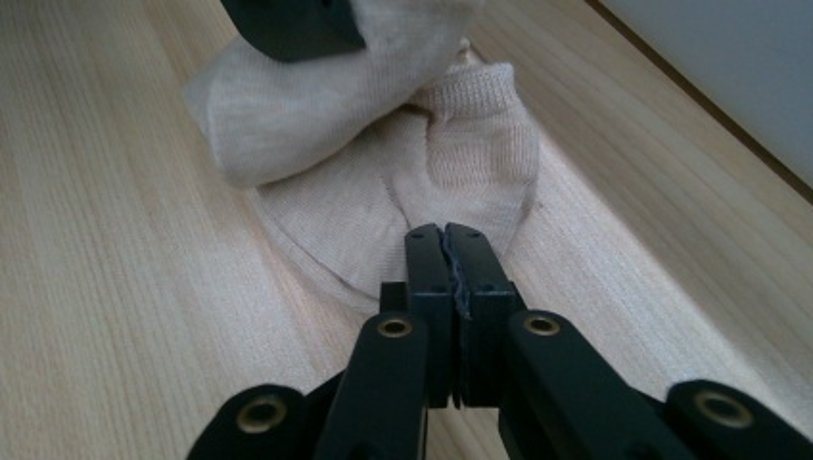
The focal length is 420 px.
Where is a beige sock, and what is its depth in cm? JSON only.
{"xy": [438, 167], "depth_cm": 10.6}
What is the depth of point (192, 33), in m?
0.155
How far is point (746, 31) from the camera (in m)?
0.102
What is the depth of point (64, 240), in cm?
12.8
